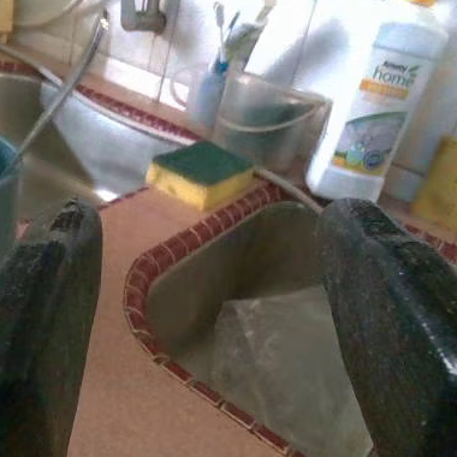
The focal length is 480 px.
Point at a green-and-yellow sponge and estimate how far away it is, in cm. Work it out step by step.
Pixel: (200, 173)
Endpoints: (160, 154), (240, 192)
Size in pixels = sqrt((240 - 160)^2 + (192 - 154)^2) = 89 px
Physical size ≈ 8.6 cm
Depth = focal length * physical size / size in pixels = 480 * 8.6 / 89 = 46.4 cm
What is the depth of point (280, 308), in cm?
45.5
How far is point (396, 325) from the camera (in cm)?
6.8
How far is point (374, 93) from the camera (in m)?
0.461
